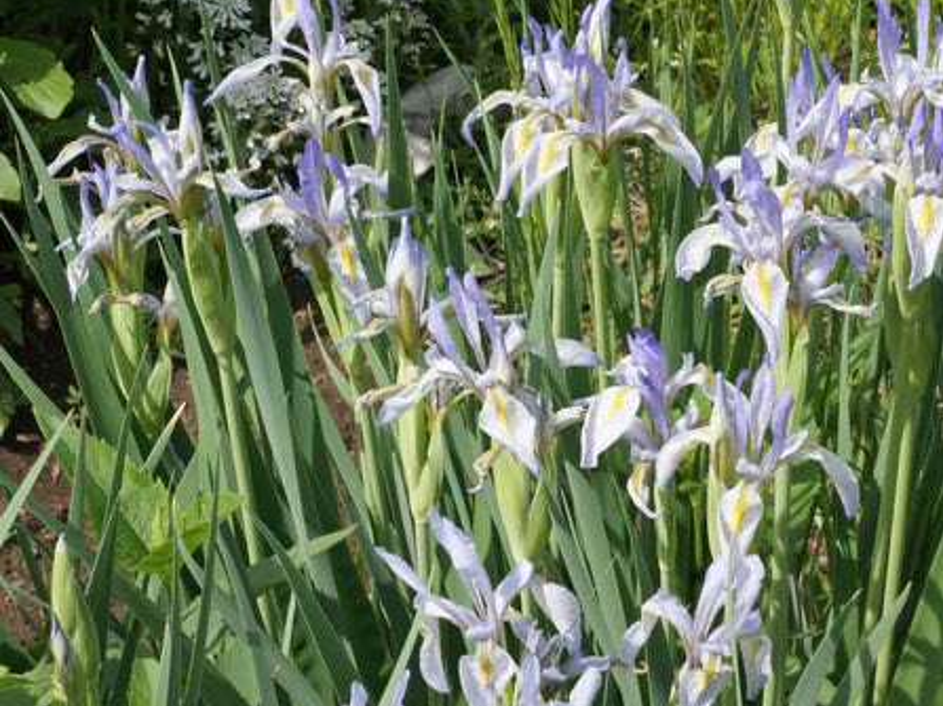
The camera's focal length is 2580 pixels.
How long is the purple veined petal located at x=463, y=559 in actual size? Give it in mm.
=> Approx. 45 mm.
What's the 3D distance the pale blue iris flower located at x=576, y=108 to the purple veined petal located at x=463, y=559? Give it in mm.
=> Approx. 279 mm.
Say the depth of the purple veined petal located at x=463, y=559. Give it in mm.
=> Approx. 965 mm.
